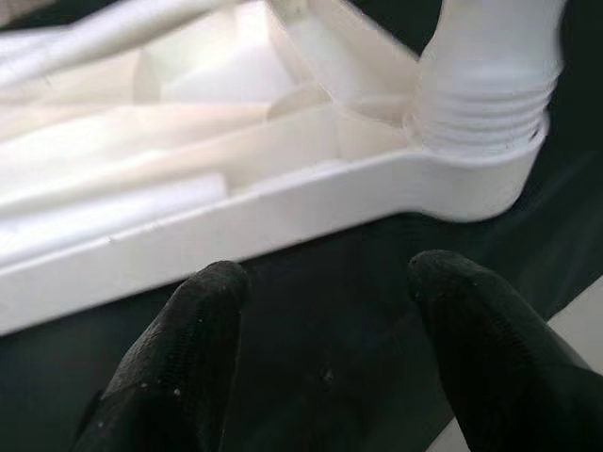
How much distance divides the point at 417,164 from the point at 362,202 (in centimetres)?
2.6

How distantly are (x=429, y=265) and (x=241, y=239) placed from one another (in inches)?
3.07

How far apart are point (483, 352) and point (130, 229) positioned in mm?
117

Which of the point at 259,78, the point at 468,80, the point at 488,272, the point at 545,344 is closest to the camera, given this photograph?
the point at 545,344

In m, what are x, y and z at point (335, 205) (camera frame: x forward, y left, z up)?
(0.150, -0.012, 0.008)

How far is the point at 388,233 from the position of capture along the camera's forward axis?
17.3 centimetres

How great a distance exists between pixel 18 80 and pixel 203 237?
0.206 meters

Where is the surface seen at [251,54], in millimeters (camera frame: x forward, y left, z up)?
(291, 41, 130)

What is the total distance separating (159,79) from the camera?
0.276 m

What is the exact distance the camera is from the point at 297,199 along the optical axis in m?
0.142

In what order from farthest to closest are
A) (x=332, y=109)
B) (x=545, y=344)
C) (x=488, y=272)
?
(x=332, y=109)
(x=488, y=272)
(x=545, y=344)

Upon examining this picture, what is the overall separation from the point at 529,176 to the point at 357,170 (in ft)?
0.327

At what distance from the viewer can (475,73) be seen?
0.124 metres

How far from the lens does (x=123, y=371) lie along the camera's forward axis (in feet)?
0.199

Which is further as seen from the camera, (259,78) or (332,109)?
(259,78)

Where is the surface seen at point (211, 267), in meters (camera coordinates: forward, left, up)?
(0.098, 0.024, -0.011)

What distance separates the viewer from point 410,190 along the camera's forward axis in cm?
15.4

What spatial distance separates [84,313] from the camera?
6.43 inches

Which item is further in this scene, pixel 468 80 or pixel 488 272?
pixel 468 80

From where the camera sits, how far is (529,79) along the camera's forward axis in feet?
0.407

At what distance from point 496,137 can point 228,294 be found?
109mm

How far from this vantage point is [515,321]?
0.213 ft

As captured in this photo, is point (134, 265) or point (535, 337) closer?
point (535, 337)
